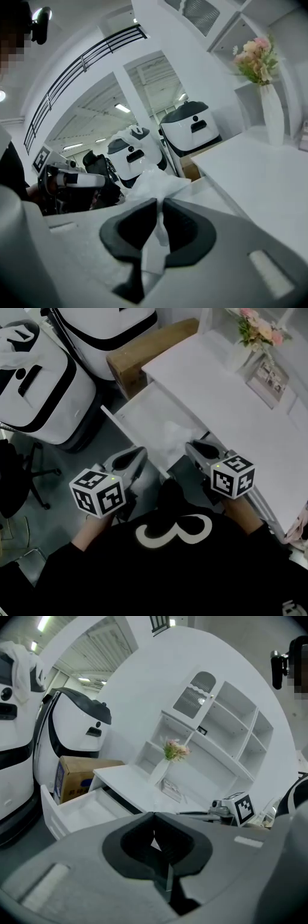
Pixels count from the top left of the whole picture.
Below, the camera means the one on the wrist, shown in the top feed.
Give me the depth of pixel (78, 152). about 15.7 feet
what depth is pixel (219, 98) at about 2.4 feet
What depth does the camera see pixel (179, 118) at? about 2.5 feet
What's the depth to pixel (150, 122)? about 5.0 feet
Determine whether pixel (95, 96) or pixel (162, 114) is closer to the camera. pixel (95, 96)
Compute the norm of the vector from pixel (95, 96) to pixel (86, 107). about 1.9 feet
Calculate the distance from pixel (78, 152) to pixel (219, 98). about 22.0 feet
Let me check the distance from pixel (162, 114) to pixel (150, 122). about 11.7 feet
